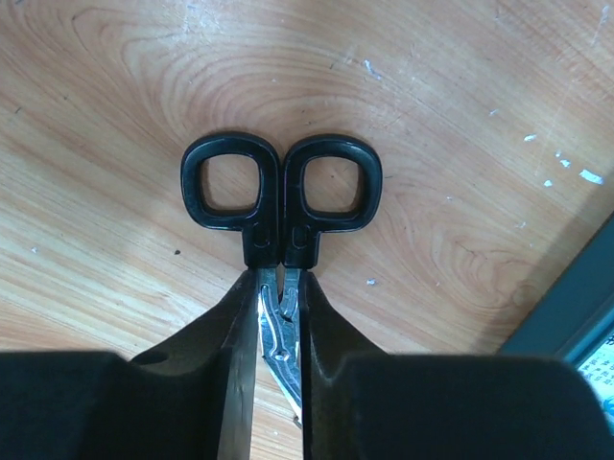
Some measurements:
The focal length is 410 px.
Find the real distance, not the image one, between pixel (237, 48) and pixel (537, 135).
9.2 cm.
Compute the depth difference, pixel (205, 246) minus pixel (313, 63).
3.2 cm.
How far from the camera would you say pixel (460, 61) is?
11.4 cm.
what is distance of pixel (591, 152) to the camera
12.8 cm.
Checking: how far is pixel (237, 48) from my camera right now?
11.1 cm.
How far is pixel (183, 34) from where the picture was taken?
10.9 cm.
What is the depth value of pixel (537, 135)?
12.5 cm.
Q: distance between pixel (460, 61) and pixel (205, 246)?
9.9 cm.
